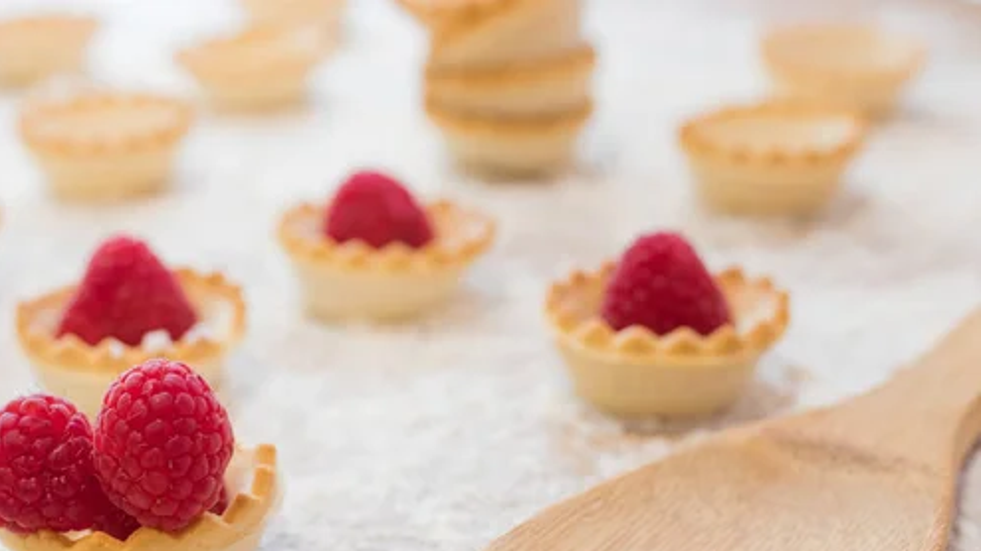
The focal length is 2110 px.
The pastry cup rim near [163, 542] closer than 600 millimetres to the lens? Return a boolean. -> True
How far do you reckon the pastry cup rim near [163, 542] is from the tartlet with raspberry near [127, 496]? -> 9 millimetres
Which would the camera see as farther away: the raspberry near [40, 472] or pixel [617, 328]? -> Pixel [617, 328]
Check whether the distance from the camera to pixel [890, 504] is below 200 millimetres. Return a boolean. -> False
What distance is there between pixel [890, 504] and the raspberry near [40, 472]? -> 126 millimetres
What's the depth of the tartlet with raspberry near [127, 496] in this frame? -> 303 millimetres
